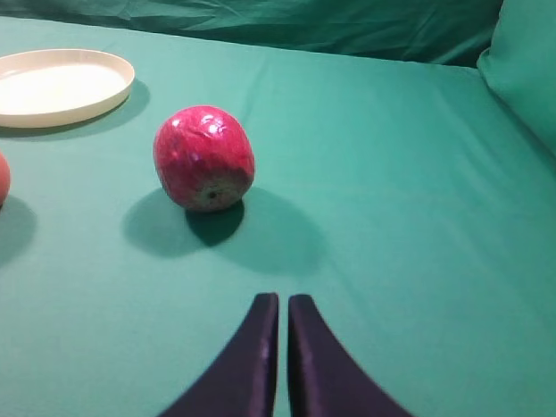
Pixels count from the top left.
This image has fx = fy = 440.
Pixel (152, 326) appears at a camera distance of 0.27 meters.
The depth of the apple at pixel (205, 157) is 0.30 meters.
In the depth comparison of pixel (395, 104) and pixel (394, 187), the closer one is pixel (394, 187).
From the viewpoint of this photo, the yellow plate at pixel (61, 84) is 0.54 meters away.
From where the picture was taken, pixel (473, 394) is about 0.25 meters away.
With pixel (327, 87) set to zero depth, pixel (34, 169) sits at -0.18 meters.
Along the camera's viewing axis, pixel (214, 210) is 0.35 meters out.
